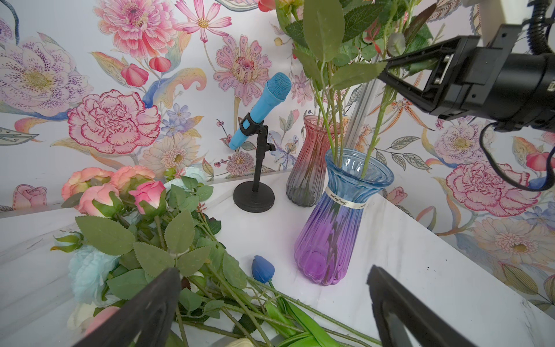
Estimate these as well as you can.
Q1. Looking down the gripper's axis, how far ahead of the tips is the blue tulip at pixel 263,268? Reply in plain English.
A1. The forward offset of the blue tulip at pixel 263,268 from the gripper's fingertips along the gripper's axis is 0.160 m.

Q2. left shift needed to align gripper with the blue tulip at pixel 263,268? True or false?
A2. True.

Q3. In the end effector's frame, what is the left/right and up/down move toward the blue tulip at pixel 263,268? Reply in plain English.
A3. Aligning the claw with the blue tulip at pixel 263,268 in the gripper's frame takes 0.020 m to the left and 0.200 m down.

